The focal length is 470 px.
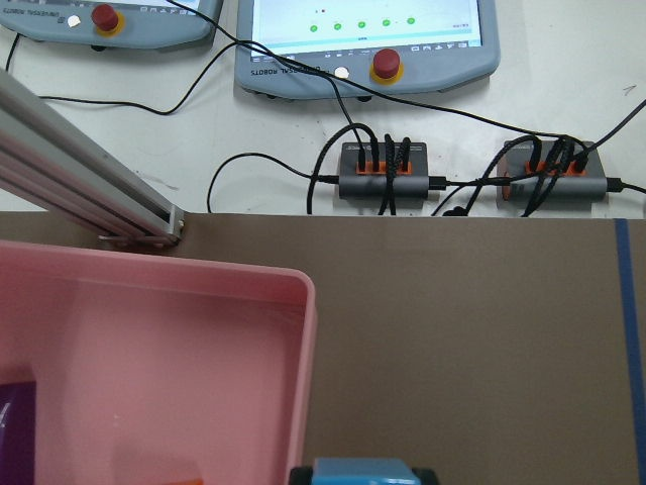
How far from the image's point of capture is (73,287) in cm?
41.2

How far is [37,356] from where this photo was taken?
0.400 metres

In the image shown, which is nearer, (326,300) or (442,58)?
(326,300)

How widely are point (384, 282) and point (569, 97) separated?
1.087ft

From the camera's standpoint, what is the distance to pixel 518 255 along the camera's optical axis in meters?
0.384

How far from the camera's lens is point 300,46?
544 mm

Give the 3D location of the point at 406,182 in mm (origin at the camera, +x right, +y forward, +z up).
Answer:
(85, 486, 61)

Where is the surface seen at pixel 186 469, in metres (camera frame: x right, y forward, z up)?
(-0.108, 0.365, -0.179)

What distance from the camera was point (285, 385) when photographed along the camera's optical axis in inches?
14.72

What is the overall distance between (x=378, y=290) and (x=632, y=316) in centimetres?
19.9

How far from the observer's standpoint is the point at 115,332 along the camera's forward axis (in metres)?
0.398

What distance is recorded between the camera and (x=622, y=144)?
0.505 m

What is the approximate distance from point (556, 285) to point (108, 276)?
14.31 inches

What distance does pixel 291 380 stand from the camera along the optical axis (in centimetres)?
37.5

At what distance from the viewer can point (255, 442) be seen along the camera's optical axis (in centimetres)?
36.5

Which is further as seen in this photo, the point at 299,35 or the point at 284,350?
the point at 299,35

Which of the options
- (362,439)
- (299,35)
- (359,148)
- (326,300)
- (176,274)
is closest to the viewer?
(176,274)

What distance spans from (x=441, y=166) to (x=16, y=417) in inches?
18.24

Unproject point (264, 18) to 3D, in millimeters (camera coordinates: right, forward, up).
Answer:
(-71, 560, 267)

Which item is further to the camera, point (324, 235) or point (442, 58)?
point (442, 58)

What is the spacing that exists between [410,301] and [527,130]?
10.48 inches

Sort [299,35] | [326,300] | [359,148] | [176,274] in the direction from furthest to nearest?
[299,35] → [359,148] → [326,300] → [176,274]

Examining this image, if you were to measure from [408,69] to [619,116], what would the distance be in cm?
23.9
